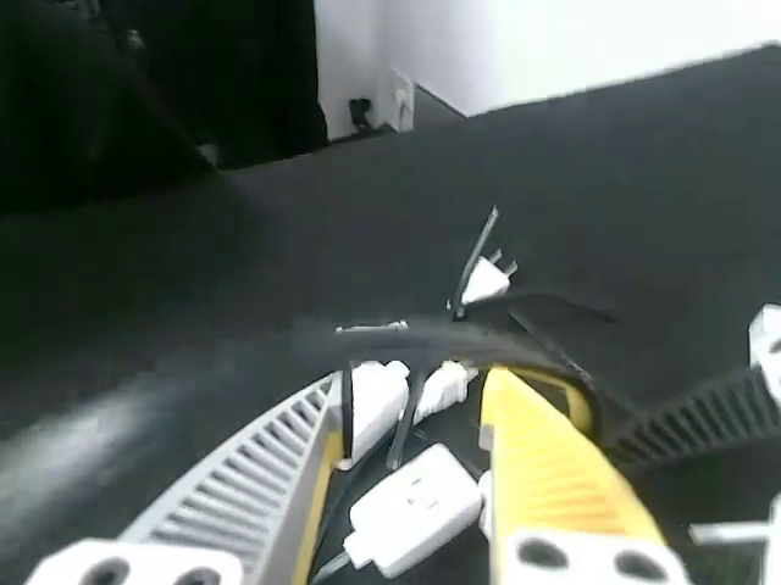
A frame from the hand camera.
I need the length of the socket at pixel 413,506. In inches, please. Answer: 2.3 inches.
